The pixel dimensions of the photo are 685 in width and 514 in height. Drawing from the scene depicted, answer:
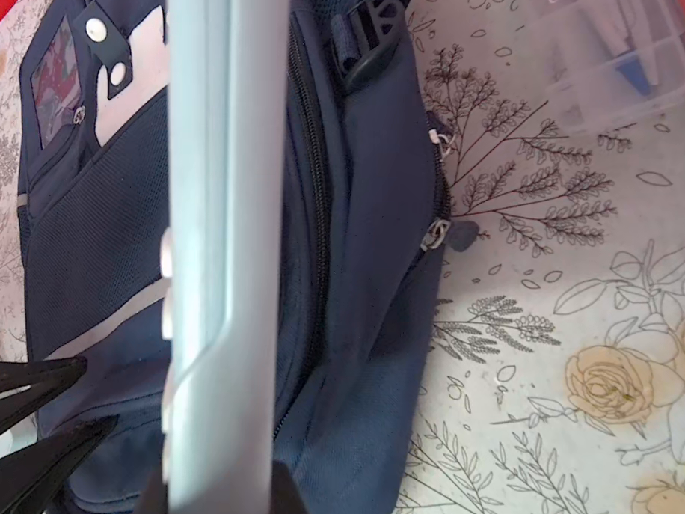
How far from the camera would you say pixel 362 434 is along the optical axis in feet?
0.741

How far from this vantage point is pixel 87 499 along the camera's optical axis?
258 millimetres

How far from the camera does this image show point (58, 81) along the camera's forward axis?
0.364 meters

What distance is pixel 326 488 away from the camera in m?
0.228

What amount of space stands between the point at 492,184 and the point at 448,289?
1.90 inches

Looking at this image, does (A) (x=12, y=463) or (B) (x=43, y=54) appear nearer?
(A) (x=12, y=463)

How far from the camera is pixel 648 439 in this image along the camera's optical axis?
21.4 centimetres

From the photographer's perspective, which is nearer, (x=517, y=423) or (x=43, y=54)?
(x=517, y=423)

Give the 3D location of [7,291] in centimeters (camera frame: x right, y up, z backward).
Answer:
(-37.6, -3.9, -50.3)

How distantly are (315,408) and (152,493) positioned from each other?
133mm

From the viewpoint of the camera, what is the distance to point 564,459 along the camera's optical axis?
0.743 feet

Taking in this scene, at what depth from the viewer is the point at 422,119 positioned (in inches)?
8.65

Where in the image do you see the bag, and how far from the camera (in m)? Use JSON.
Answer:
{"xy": [359, 252], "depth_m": 0.204}

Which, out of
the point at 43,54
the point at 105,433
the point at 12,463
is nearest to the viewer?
the point at 12,463

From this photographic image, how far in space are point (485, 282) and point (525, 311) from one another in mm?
18

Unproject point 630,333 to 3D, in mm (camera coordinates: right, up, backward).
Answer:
(100, -24, -218)

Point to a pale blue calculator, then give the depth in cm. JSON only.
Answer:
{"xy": [212, 121], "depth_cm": 5.9}

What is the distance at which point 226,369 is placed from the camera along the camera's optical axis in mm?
66

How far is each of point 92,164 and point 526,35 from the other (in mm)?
244
